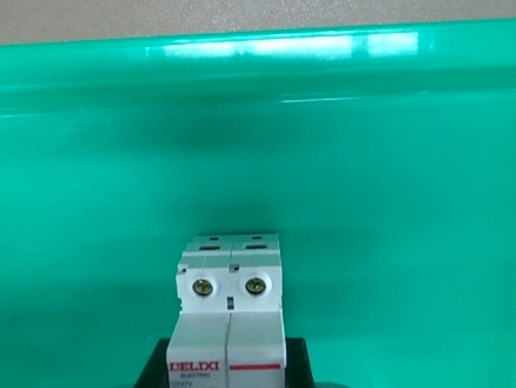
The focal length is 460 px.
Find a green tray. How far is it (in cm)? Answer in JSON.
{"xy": [440, 170], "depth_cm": 18.5}
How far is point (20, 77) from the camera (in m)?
0.162
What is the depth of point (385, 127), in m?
0.180
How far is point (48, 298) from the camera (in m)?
0.203
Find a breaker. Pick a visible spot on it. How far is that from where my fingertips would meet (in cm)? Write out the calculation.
Where the fingertips would meet: pixel (230, 362), depth ≈ 16.4 cm
Breaker: pixel (227, 348), depth ≈ 14.0 cm
Forward = object depth - fingertip depth = 14.0 - 16.4 = -2.4 cm
Right of the fingertips ≈ 0.1 cm
Down from the fingertips ≈ -1.3 cm
Total distance = sqrt(forward^2 + right^2 + down^2) = sqrt((-2.4)^2 + 0.1^2 + (-1.3)^2) = 2.7 cm
